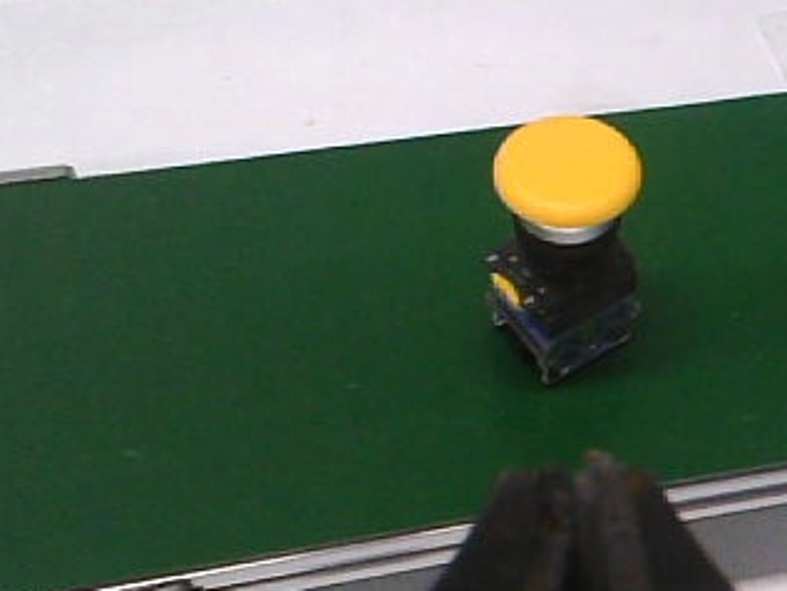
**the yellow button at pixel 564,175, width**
Roughly 3.7 centimeters.

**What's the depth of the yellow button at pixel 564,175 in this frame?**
Roughly 30.8 centimeters.

